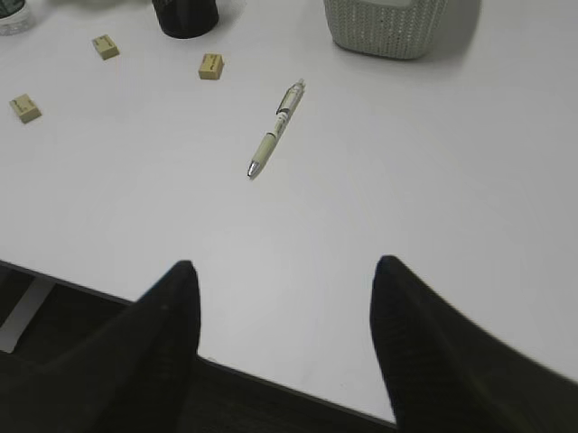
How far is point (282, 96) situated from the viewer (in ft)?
1.589

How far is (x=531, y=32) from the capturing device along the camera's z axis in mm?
518

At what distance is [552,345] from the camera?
0.316m

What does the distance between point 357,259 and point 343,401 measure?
0.109 m

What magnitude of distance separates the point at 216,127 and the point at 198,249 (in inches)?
5.71

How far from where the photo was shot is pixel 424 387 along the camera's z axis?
83 millimetres

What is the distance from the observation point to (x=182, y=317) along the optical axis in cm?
10.4

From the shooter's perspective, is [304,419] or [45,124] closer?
[45,124]

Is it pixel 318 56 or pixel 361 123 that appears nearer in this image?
pixel 361 123

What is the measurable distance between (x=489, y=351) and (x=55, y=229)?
0.408m

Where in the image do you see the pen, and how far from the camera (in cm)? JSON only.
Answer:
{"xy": [275, 131], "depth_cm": 45.0}

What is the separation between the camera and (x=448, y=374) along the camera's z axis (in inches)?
2.81

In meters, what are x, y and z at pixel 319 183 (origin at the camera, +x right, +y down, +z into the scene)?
(0.026, -0.015, 0.412)

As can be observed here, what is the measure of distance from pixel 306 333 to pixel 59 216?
0.826 feet

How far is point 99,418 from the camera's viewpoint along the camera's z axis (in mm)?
60

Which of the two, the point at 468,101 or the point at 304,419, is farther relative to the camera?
the point at 304,419

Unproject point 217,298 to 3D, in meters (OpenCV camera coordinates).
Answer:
(-0.059, 0.078, 0.352)

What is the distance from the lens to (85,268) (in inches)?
14.82
